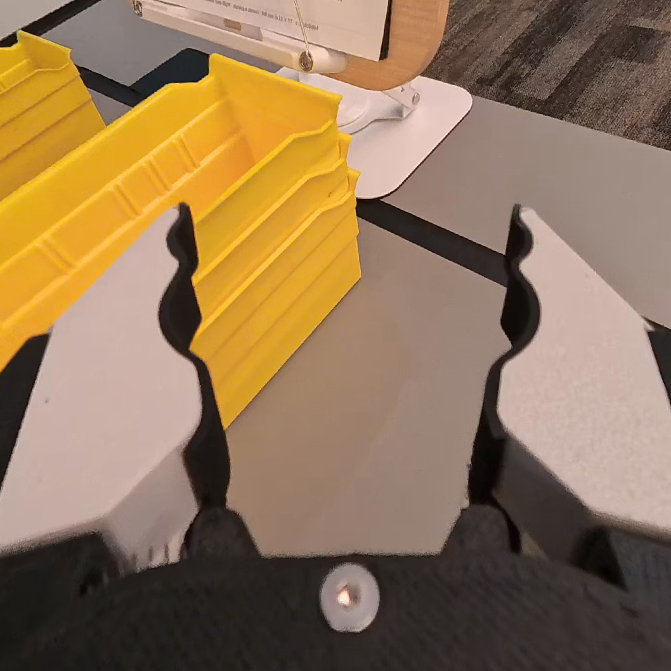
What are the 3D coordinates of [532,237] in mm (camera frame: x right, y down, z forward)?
(44, -23, 109)

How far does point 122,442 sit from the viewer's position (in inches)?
2.94

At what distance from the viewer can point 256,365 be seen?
320mm

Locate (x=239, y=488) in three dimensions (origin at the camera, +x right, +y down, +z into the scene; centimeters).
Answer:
(-5.3, 8.3, 32.0)

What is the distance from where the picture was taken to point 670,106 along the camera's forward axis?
1.31 metres

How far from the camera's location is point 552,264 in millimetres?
101

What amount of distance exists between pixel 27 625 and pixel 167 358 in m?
0.04

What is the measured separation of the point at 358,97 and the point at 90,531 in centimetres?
47.7

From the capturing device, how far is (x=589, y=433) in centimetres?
7.2

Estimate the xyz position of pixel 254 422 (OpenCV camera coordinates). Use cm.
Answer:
(-4.9, 4.9, 33.8)

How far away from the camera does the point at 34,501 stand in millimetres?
69

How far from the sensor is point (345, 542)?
0.29 metres

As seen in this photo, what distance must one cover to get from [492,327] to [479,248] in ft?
0.22

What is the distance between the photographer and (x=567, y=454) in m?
0.07

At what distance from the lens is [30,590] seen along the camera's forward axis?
0.204 feet
